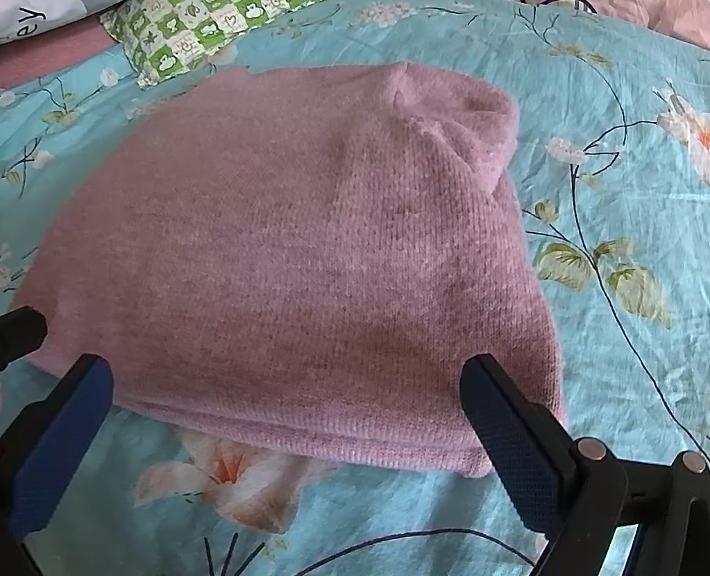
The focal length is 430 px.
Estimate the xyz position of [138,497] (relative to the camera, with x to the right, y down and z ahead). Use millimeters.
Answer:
(-78, 84, 136)

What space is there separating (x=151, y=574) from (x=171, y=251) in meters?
0.127

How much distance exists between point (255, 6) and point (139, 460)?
57.7 centimetres

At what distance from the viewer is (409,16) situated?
44.1 centimetres

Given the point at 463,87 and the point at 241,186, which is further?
the point at 463,87

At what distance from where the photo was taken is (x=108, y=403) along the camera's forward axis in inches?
3.92

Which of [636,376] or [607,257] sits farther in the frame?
[607,257]

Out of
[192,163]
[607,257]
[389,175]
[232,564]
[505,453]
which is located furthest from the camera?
[607,257]

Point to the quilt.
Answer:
(671,333)

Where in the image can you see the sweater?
(289, 277)

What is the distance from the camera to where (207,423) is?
14.7cm

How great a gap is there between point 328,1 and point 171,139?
1.470 ft

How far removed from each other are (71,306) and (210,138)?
0.110 metres

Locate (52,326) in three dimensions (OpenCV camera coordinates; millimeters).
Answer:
(-128, 20, 151)

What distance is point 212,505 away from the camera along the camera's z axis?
0.441 ft

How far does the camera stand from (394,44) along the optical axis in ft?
1.357

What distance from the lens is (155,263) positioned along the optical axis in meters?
0.153

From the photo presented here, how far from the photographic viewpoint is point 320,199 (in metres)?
0.157

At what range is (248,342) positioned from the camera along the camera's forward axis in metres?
0.136
